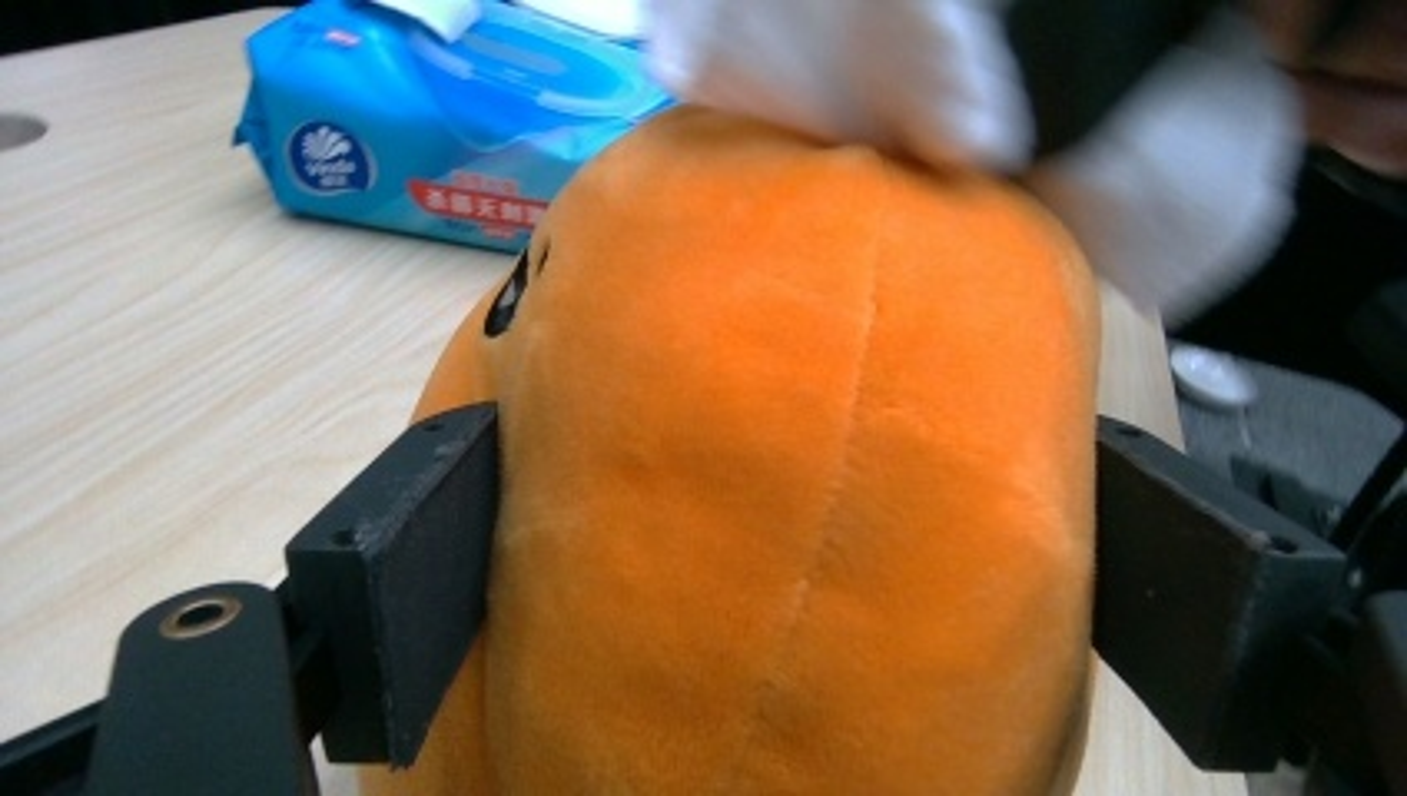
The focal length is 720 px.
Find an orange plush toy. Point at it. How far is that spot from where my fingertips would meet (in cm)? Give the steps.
Where the fingertips would meet: at (764, 446), depth ≈ 11.4 cm
Orange plush toy: at (778, 349), depth ≈ 7.0 cm
Ahead = object depth - fingertip depth = 7.0 - 11.4 = -4.4 cm
Right of the fingertips ≈ -0.2 cm
Down from the fingertips ≈ -1.2 cm
Straight-line distance = √(ahead² + right² + down²) = √((-4.4)² + (-0.2)² + (-1.2)²) = 4.6 cm
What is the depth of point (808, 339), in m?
0.07
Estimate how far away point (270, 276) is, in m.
0.27
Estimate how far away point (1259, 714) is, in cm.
7.1
